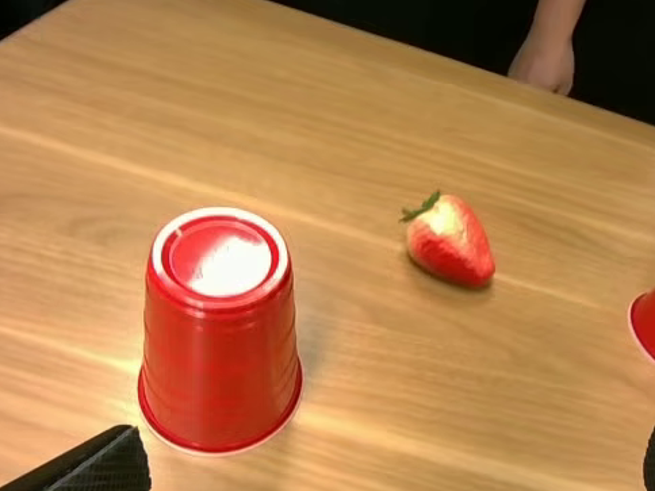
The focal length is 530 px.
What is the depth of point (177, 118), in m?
0.466
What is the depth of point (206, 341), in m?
0.234
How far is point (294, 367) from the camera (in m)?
0.305
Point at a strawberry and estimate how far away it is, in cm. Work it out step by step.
Location: (451, 241)
Edges: (423, 204), (475, 290)
Span in the image = sqrt((475 - 423)^2 + (290 - 204)^2) = 100 px
Physical span ≈ 7.8 cm
Distance from the camera = focal length * physical span / span in the image = 530 * 7.8 / 100 = 41.3 cm
